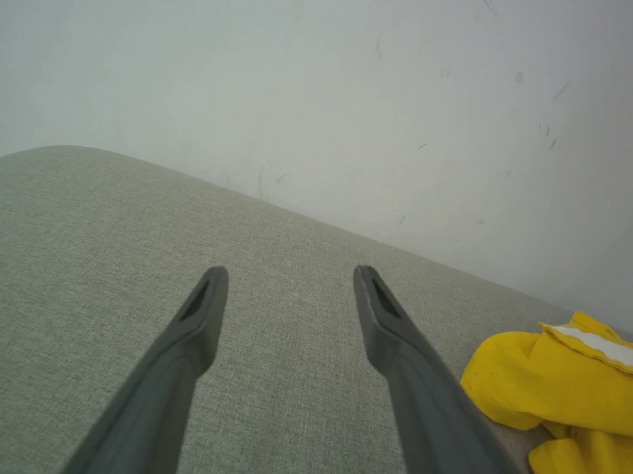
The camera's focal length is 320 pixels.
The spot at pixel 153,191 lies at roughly 0.377 metres from the camera.
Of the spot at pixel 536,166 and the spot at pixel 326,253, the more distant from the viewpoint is the spot at pixel 536,166.
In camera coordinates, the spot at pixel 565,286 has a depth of 0.618 metres.
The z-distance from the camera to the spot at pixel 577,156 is 0.507 metres.
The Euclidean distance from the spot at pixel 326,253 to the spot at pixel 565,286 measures 0.519 metres.
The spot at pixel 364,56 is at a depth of 0.477 metres.
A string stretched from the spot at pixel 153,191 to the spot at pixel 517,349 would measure 0.386 metres.
